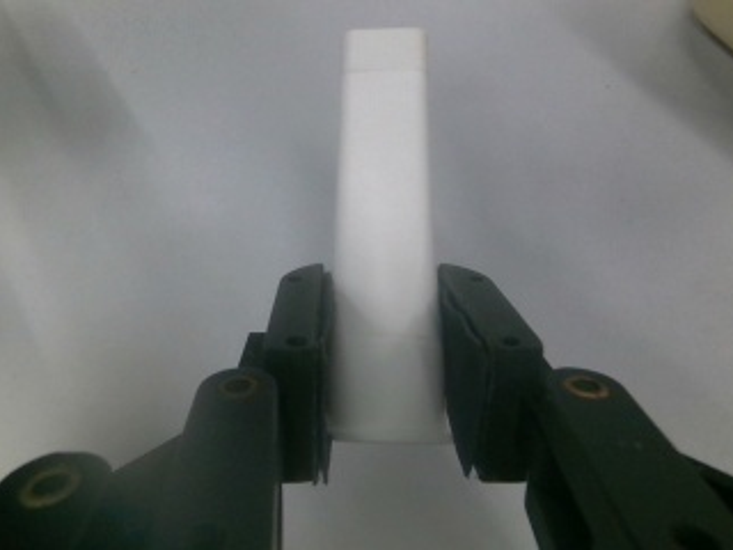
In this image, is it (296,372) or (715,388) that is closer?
(296,372)

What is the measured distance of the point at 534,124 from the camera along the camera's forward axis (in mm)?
167

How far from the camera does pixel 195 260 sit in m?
0.165

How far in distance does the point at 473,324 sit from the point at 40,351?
15.4cm

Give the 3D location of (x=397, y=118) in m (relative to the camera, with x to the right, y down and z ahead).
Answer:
(0.005, -0.028, 0.088)

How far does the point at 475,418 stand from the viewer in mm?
71

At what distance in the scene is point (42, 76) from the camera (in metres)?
0.199

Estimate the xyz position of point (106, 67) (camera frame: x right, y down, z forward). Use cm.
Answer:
(-10.7, -8.5, 19.7)

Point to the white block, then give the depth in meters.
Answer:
[383, 230], 0.083 meters

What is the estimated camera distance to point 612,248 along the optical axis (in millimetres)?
151

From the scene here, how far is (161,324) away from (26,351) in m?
0.049

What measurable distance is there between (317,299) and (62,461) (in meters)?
0.041

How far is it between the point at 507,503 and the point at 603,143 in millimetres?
113

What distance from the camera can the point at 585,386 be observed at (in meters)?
0.068

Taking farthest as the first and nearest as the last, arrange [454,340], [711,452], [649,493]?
[711,452], [454,340], [649,493]

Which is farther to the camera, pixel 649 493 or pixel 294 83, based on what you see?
pixel 294 83

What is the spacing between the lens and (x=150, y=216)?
0.172 m

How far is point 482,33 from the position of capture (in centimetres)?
18.1
